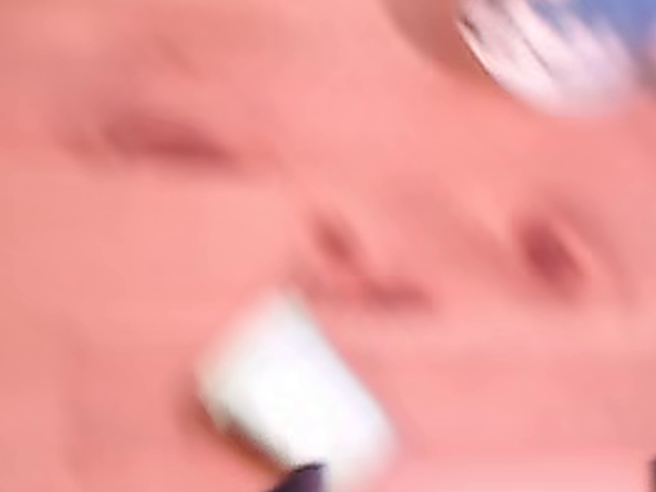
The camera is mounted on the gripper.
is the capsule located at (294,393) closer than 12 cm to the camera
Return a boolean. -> false
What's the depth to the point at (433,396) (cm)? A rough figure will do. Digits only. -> 31
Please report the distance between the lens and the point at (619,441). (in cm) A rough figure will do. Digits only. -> 32
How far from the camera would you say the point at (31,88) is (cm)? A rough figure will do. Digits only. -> 34
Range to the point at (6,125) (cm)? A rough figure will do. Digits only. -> 33
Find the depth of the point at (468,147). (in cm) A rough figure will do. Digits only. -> 36
